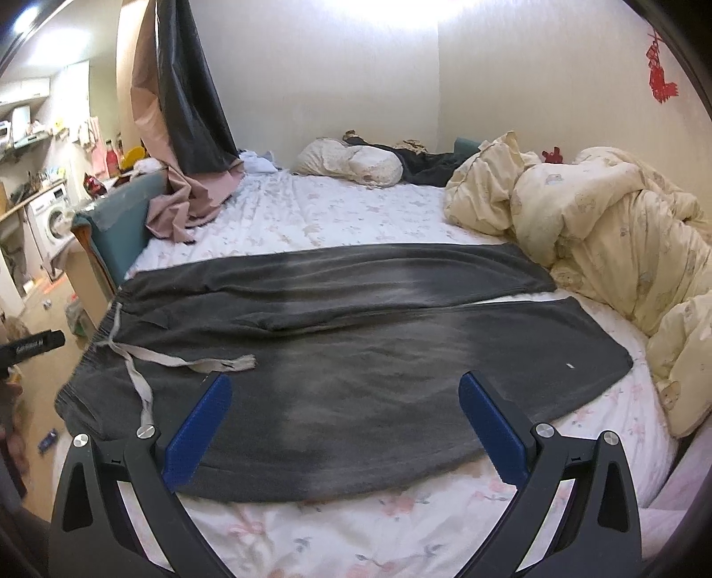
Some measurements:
Let me know the depth of the surface at [358, 76]. Report lengths in m. Number only.
1.283
Let me know the depth of the surface at [536, 301]. Report lengths in m. Number only.
0.461
Let me know the depth of the surface at [336, 180]. Report lengths in m. Number only.
1.208
Let me know the depth of the surface at [196, 215]. Report lengths in m. Number only.
0.775
Let me know the depth of the surface at [420, 110]. Report lengths in m. Number only.
1.472
Let me know the depth of the surface at [553, 191]. Report lengths in m. Number only.
0.457
